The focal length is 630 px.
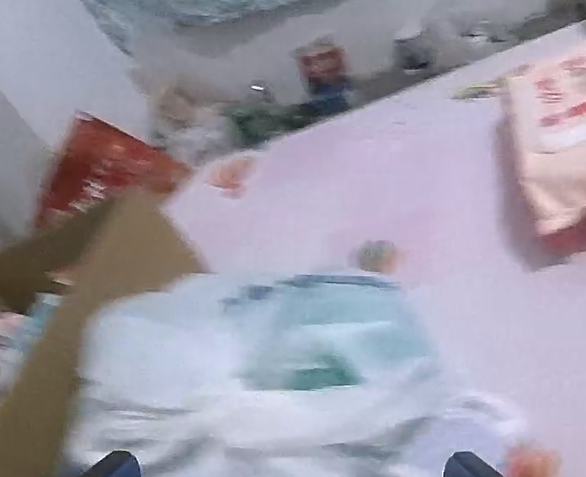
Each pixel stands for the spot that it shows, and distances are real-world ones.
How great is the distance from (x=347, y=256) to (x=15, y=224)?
1596 mm

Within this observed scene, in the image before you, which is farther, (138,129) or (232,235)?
(138,129)

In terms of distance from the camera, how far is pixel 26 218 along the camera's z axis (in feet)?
6.024

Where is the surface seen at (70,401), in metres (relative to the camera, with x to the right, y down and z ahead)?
(-0.155, 0.109, 0.405)

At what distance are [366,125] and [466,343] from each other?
0.317 m

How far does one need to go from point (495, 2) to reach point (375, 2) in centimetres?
34.1

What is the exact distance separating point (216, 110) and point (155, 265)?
4.703ft

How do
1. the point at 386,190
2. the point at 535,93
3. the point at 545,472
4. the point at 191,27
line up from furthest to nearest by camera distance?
the point at 191,27
the point at 386,190
the point at 535,93
the point at 545,472

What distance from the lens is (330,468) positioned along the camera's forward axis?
0.887 ft

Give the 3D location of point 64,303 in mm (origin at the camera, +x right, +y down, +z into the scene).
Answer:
(-164, 43, 428)

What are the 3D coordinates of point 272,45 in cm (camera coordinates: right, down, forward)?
(-5.9, -56.5, 177.2)

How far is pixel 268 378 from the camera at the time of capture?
0.307 metres

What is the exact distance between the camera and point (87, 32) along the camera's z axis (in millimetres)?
1697

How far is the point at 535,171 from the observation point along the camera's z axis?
0.368 meters

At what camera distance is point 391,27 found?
5.731 feet

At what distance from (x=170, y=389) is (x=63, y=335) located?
5.83 inches

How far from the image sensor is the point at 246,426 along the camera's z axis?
0.284 m

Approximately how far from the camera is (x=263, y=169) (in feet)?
2.183

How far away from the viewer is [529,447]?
0.287 metres

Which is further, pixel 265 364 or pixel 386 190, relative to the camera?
pixel 386 190

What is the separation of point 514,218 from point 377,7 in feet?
4.792

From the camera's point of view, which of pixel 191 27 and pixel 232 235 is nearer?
pixel 232 235

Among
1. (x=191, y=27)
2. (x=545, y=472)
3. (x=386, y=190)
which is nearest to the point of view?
(x=545, y=472)
